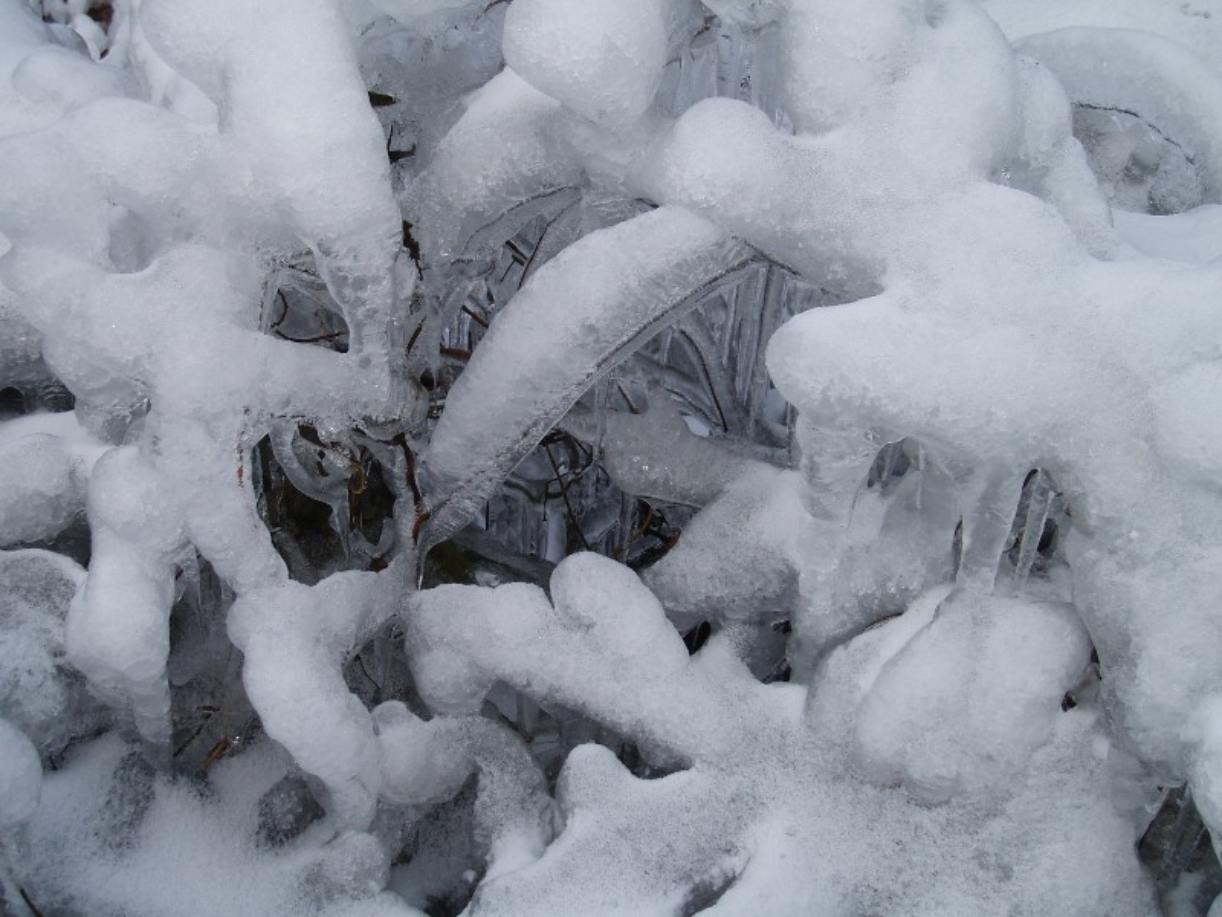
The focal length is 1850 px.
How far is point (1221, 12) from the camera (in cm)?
107.5
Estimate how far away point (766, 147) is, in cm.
81.1
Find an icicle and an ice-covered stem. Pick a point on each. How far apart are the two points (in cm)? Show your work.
Icicle: pixel (987, 526), depth ≈ 78.3 cm
Ice-covered stem: pixel (579, 657), depth ≈ 85.8 cm
Gap in the image plane ≈ 18.5 cm
Depth gap = 85.8 - 78.3 = 7.5 cm
Total distance = √(gap in the image plane² + depth gap²) = √(18.5² + 7.5²) = 20.0 cm
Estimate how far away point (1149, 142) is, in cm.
104.1
